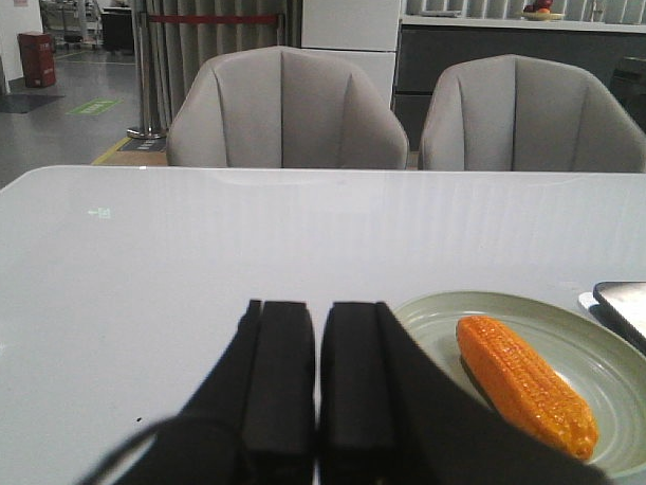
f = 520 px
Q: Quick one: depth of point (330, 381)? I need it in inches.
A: 3.5 inches
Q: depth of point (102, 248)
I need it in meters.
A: 0.583 meters
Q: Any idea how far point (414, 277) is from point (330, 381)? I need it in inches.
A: 18.4 inches
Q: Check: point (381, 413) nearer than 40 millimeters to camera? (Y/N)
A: N
